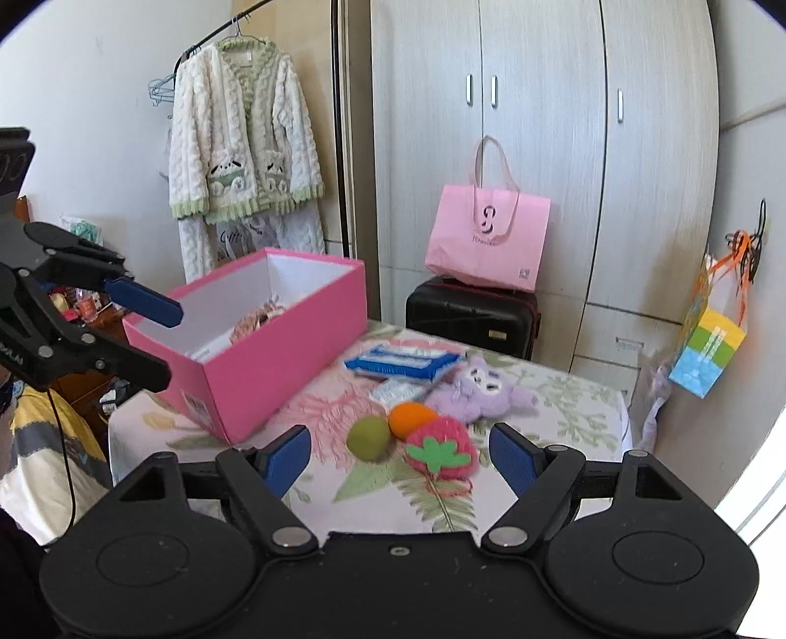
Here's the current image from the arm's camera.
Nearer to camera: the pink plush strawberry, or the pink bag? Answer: The pink plush strawberry is closest.
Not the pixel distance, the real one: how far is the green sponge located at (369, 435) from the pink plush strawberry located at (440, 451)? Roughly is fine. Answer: 3 inches
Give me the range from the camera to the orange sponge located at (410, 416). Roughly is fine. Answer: Estimated at 14 inches.
